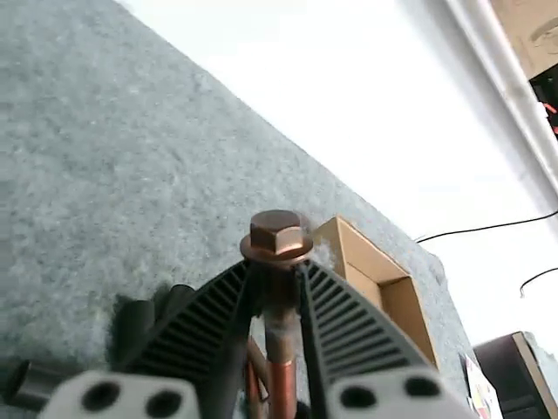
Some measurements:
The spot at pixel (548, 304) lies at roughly 1047 millimetres from the camera.
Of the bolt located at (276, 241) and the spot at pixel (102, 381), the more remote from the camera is the bolt located at (276, 241).
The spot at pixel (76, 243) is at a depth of 215 millimetres.
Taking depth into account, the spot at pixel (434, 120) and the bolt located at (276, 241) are 516 millimetres apart.
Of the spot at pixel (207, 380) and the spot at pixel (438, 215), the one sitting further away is the spot at pixel (438, 215).
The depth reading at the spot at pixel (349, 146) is 574 millimetres.
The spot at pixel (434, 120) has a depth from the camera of 560 millimetres.
